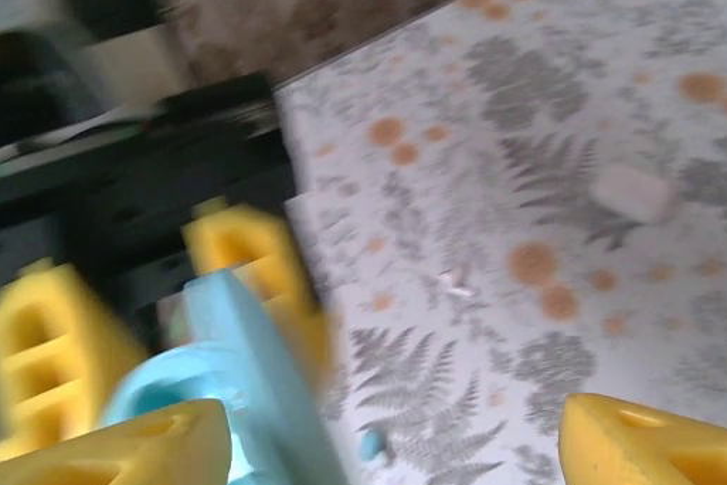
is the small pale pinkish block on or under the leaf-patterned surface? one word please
on
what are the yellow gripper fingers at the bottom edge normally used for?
they're used for grabbing and holding objects.
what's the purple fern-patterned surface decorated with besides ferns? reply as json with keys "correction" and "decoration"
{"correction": "the surface is white with grey ferns, not purple", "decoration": "orange dots"}
Please find the distance between the spot at pixel (264, 396) and the gripper's fingertips. [millimetres]
33 millimetres, roughly.
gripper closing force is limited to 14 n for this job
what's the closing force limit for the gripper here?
the gripper's closing force is limited to 14 n.
